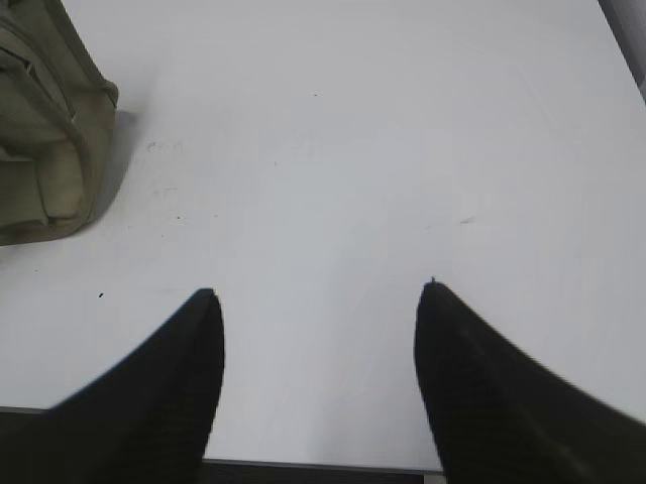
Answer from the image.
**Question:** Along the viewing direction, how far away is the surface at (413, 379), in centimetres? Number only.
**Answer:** 31.4

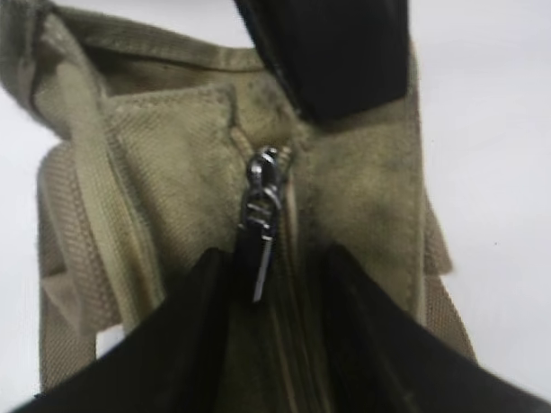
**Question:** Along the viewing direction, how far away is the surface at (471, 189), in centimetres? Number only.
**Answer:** 30.3

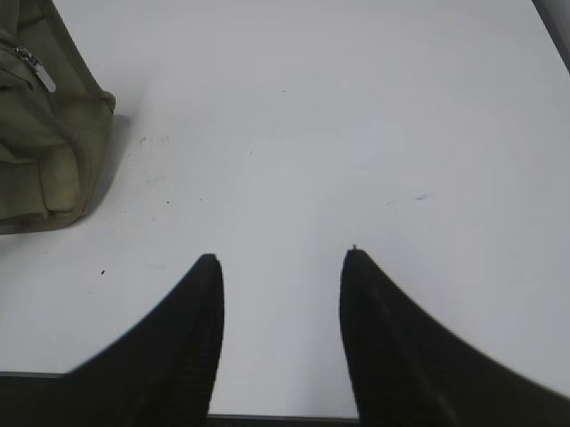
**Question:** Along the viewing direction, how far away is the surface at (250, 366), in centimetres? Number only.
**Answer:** 30.9

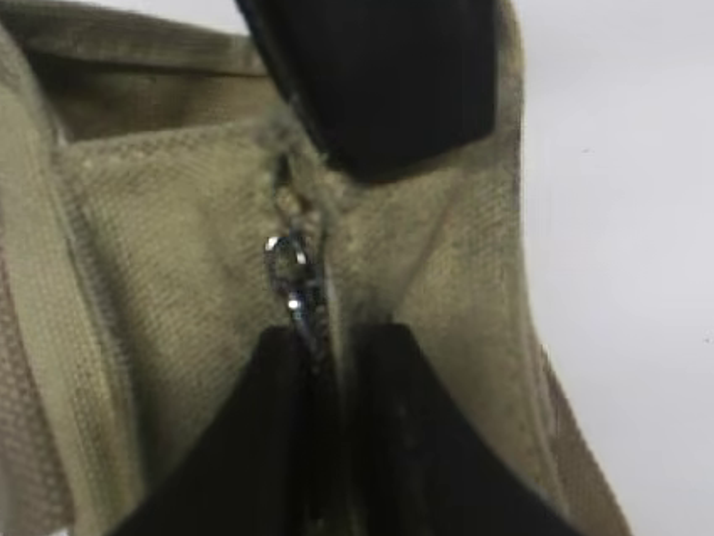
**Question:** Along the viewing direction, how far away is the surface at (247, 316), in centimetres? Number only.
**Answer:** 11.8

